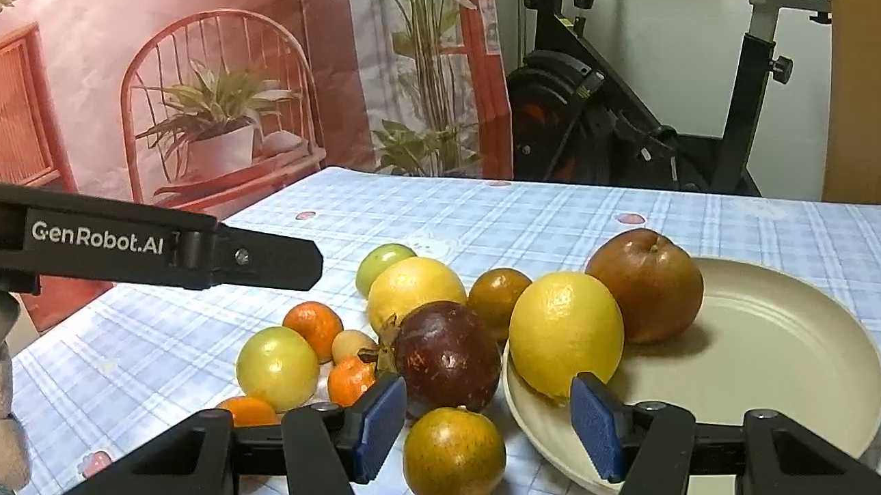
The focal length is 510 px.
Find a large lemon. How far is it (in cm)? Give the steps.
Location: (566, 329)
Opposite edges: (512, 359), (619, 308)
Size in the image = √((619 - 512)² + (359 - 308)²) = 119 px
Actual size ≈ 5.6 cm
Distance from the camera = focal length · actual size / size in the image = 510 · 5.6 / 119 = 24.0 cm
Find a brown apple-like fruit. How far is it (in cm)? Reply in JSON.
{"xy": [653, 279], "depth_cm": 24.9}
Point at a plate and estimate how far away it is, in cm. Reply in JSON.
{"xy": [767, 341], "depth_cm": 25.1}
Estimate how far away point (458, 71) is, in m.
1.16
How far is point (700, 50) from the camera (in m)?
1.17
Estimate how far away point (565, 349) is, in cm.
22.4
